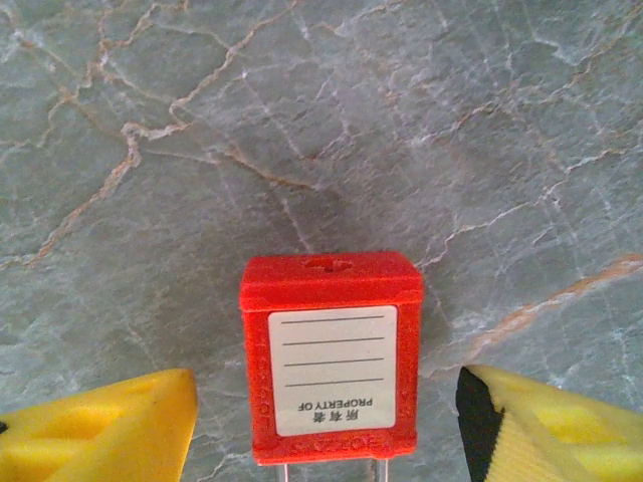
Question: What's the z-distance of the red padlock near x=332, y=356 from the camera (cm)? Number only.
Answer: 8.5

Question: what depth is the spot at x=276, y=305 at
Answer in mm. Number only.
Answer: 81

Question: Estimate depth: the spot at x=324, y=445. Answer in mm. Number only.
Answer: 90

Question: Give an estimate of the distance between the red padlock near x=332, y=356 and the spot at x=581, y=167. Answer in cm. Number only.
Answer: 7.9

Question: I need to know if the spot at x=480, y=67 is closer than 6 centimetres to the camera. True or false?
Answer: False.

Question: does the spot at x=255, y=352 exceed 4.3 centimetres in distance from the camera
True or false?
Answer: True.

